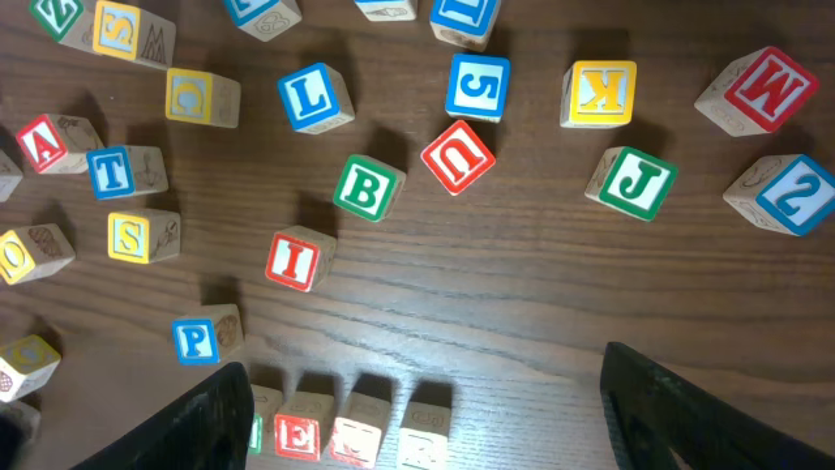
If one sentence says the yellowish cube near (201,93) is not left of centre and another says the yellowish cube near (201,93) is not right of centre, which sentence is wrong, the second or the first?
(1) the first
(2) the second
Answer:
1
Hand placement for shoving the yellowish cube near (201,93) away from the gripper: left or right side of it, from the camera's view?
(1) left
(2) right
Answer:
2
